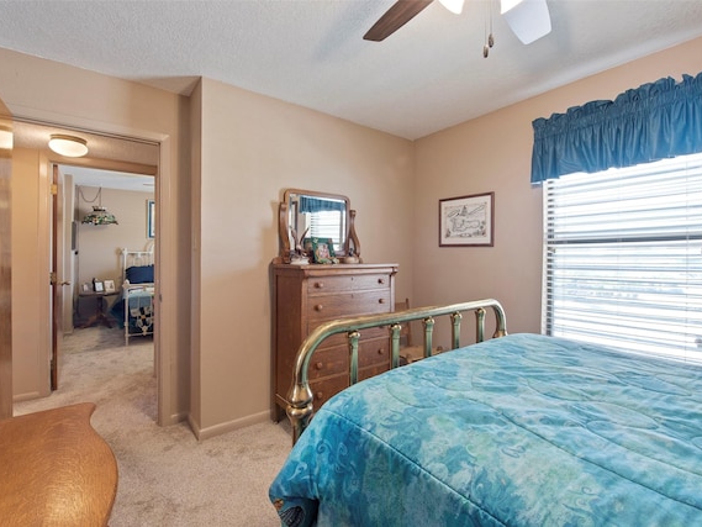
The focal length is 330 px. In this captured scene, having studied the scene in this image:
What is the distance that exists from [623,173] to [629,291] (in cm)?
80

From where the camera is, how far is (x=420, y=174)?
3596 mm

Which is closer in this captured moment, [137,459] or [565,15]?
[565,15]

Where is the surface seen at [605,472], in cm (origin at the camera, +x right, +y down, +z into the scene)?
(51, 42, 66)

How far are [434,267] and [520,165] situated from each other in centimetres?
122

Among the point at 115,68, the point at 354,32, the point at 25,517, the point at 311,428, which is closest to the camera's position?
the point at 25,517

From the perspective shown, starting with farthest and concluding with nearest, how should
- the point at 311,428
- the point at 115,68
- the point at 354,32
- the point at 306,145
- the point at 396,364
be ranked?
the point at 306,145 → the point at 115,68 → the point at 354,32 → the point at 396,364 → the point at 311,428

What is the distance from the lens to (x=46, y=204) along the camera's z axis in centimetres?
309

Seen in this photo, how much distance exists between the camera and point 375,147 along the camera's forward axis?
336cm

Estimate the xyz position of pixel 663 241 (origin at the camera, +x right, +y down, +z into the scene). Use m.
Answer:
(1.96, -0.14, 2.03)

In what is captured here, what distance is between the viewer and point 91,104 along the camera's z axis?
2.30 metres

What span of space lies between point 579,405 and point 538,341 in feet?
2.47

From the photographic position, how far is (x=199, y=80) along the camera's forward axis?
95.3 inches

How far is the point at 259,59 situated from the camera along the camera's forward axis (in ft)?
7.15

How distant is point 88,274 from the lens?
244 inches

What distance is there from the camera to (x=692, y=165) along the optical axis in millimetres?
1926

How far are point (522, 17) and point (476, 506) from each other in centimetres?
182

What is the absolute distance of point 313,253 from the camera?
2.84 metres

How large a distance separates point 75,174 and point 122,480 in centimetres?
526

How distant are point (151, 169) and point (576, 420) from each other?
3962mm

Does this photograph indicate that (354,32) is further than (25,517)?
Yes

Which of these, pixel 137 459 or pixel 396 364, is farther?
pixel 137 459

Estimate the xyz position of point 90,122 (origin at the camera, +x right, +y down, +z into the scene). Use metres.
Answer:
(-1.74, -0.94, 2.28)
